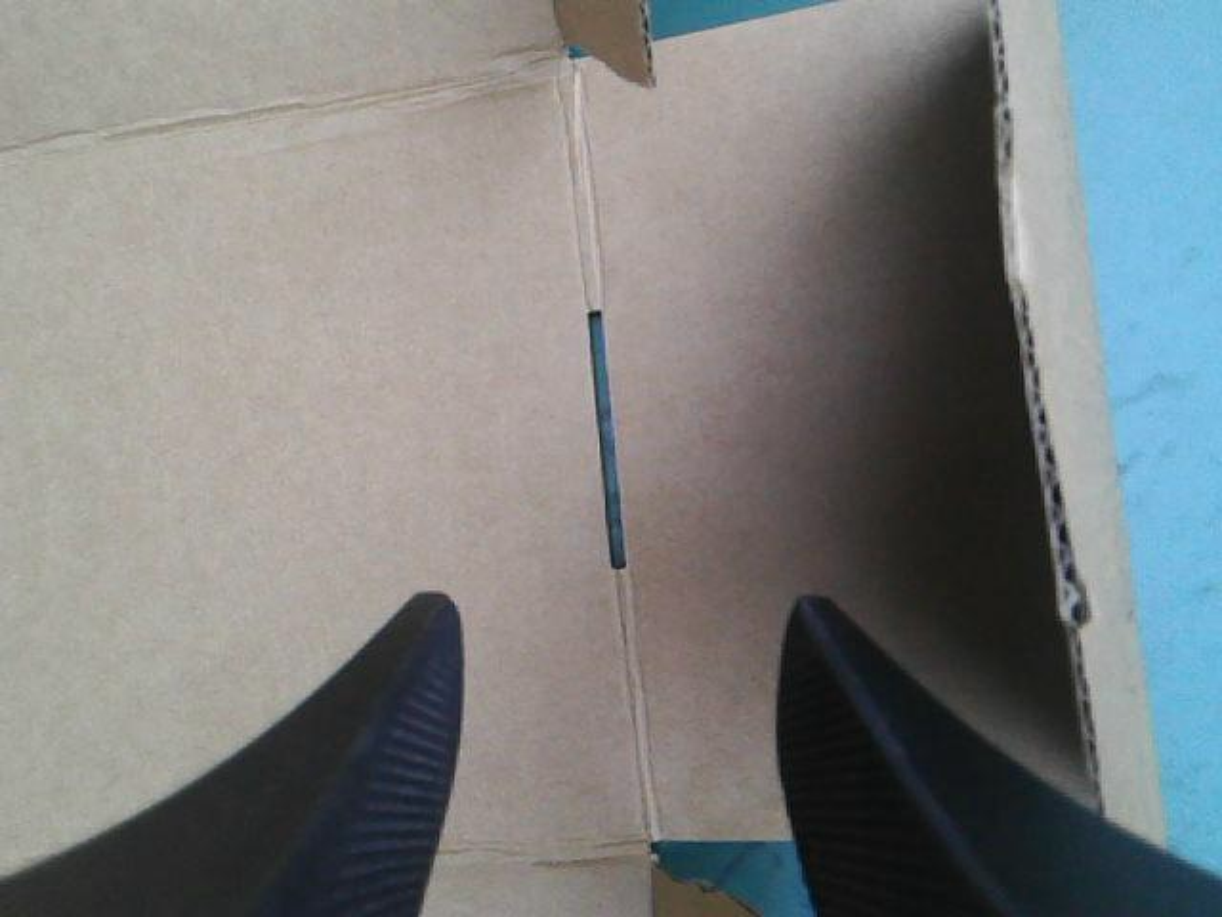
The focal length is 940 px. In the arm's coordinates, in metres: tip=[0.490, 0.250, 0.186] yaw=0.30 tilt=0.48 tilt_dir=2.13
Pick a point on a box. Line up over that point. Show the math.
Box: at (325, 249)
Spot straight below the gripper: (667, 596)
Gap right in the image ≈ -0.086 m
Gap up in the image ≈ 0.082 m
Image right, in the arm's axes = (cos(yaw), sin(yaw)) = (cos(0.30), sin(0.30)) = (0.955, 0.296)
Image up, in the arm's axes = (-sin(yaw), cos(yaw)) = (-0.296, 0.955)
Move = gap right · image right + gap up · image up = -0.086 · (0.955, 0.296) + 0.082 · (-0.296, 0.955) = (-0.106, 0.053) m
Target = tip + move = (0.490, 0.250) + (-0.106, 0.053) = (0.384, 0.303) m
Distance to move = √((-0.106)² + 0.053²) = 0.119 m
Lined up already (within 0.02 m)? 0.119 ≥ 0.02, so no
